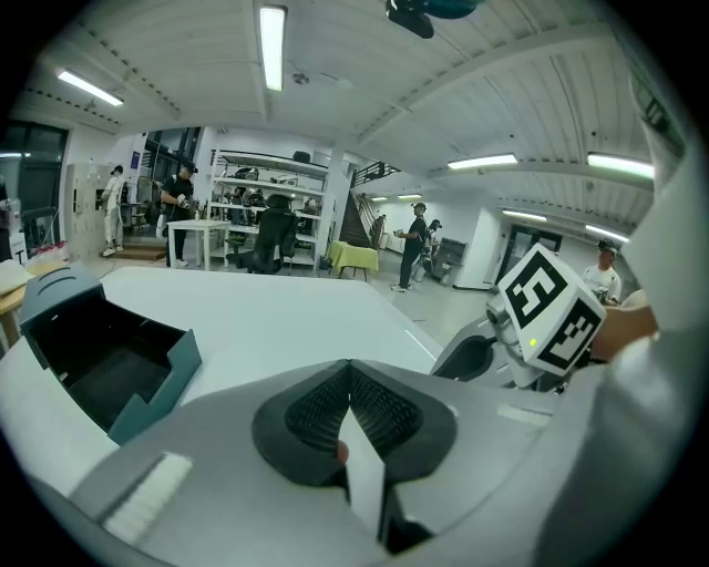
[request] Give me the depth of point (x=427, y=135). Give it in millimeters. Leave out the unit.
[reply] 2260
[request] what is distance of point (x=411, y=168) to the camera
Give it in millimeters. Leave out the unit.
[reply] 3581
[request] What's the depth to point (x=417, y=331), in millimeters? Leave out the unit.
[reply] 339
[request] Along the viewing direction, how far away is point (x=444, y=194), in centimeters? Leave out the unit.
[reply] 458.3
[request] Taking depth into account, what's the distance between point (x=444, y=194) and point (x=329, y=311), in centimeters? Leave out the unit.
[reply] 596.5
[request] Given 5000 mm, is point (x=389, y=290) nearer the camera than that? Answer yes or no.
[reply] Yes
